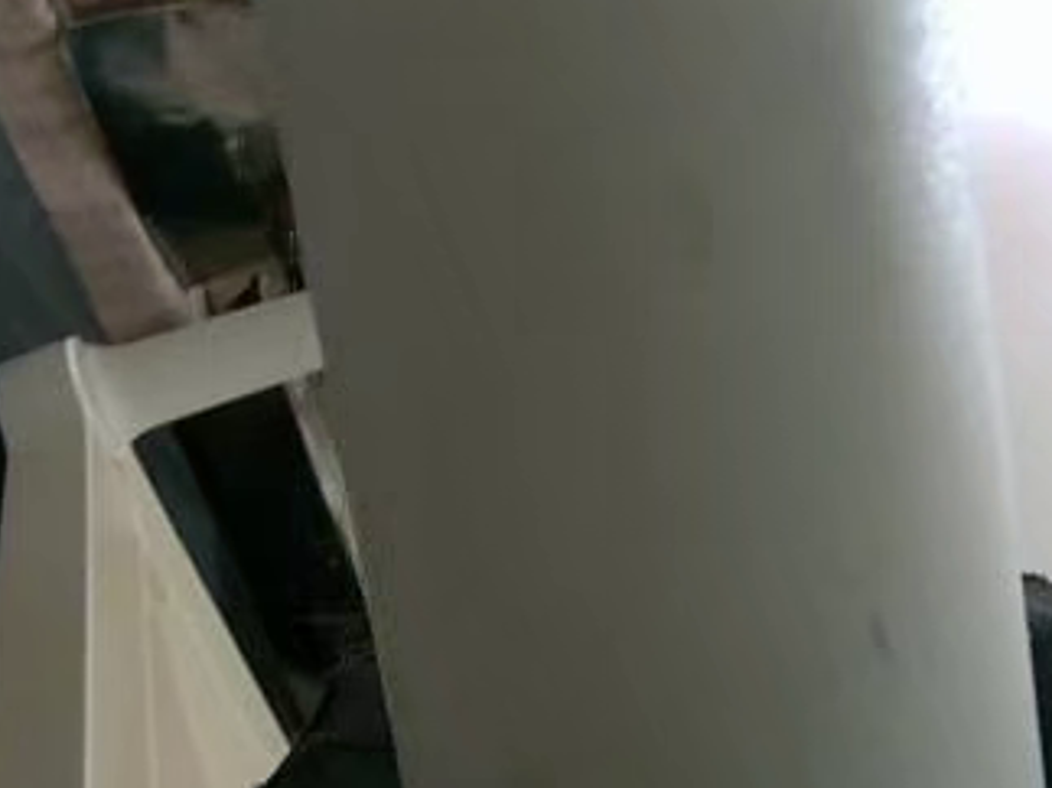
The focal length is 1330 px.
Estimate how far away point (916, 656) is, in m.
0.056
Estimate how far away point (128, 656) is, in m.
0.504
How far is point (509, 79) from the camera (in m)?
0.054
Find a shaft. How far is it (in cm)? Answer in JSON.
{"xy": [672, 525], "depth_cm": 5.5}
